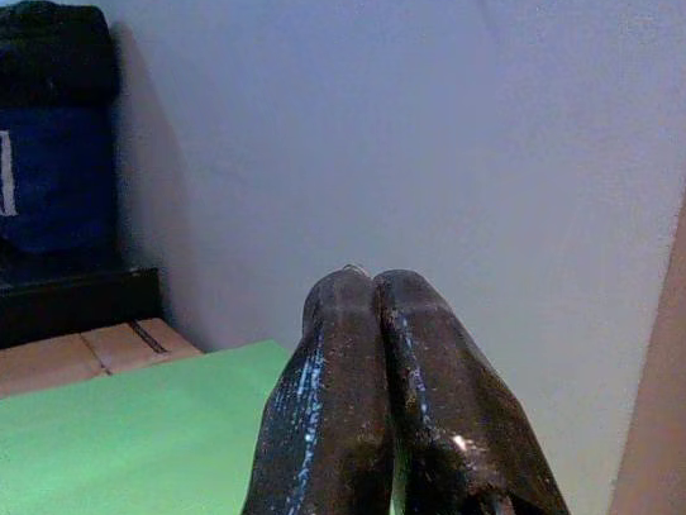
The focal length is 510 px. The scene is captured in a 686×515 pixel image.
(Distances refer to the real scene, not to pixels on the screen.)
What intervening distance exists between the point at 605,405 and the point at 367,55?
0.381 metres

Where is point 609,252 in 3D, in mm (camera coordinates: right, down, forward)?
(188, -3, 364)

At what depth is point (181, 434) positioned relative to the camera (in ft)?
1.663

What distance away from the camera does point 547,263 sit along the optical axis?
40.1cm

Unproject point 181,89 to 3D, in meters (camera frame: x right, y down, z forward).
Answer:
(-0.266, -0.276, 0.837)

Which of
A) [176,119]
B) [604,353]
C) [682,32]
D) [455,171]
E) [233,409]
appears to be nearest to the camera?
[682,32]

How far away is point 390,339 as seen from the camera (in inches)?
2.91

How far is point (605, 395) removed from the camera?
0.379 metres

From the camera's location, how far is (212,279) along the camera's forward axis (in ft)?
2.790

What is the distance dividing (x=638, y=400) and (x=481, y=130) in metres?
0.237

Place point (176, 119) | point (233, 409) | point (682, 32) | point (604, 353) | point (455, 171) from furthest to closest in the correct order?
point (176, 119), point (233, 409), point (455, 171), point (604, 353), point (682, 32)

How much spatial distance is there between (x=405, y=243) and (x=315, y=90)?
21.3cm

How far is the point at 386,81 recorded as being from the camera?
501mm

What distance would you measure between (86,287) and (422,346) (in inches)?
37.42

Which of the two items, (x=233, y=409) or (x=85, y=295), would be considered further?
(x=85, y=295)

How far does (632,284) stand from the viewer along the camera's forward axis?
0.355 m

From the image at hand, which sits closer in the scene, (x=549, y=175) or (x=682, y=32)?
(x=682, y=32)

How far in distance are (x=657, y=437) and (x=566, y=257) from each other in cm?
15.7

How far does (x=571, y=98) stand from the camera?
368 millimetres

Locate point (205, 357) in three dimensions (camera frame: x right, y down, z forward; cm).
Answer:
(-18.2, 13.3, 66.9)

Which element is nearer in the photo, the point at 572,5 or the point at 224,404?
the point at 572,5

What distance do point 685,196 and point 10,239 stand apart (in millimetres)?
1134

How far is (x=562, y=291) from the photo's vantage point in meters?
0.394
